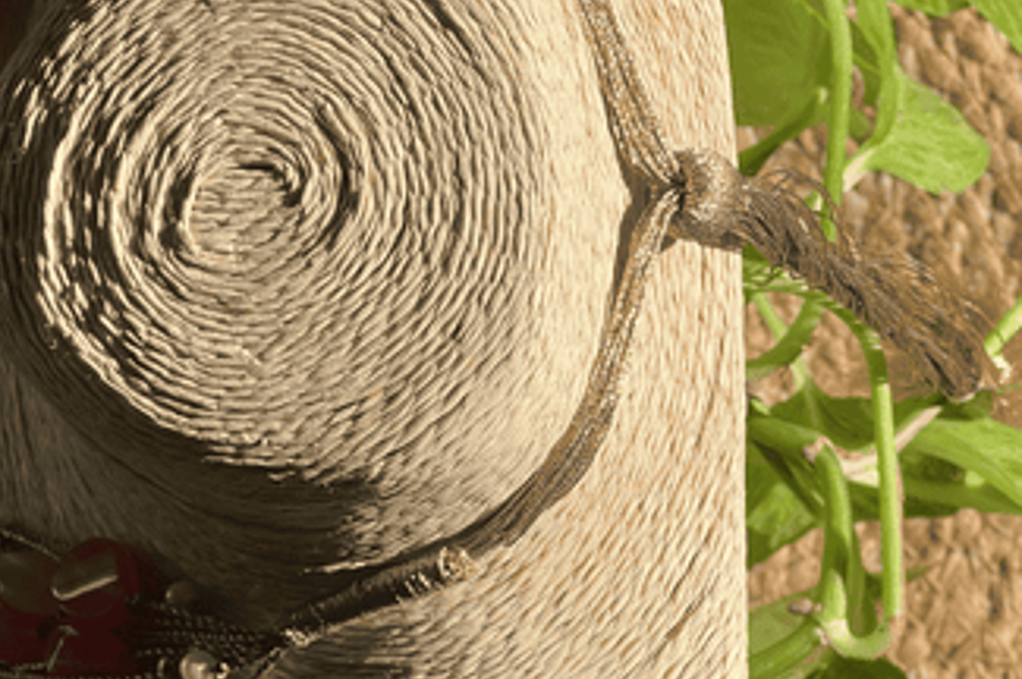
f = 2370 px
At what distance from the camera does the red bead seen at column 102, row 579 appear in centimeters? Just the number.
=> 36
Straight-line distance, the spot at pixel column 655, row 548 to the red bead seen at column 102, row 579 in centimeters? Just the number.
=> 8
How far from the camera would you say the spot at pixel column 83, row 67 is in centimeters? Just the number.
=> 33
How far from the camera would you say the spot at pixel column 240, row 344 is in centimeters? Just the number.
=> 33
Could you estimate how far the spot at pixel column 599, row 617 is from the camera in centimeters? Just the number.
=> 36
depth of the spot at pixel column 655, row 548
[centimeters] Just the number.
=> 36
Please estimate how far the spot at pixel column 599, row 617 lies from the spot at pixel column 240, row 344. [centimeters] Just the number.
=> 7
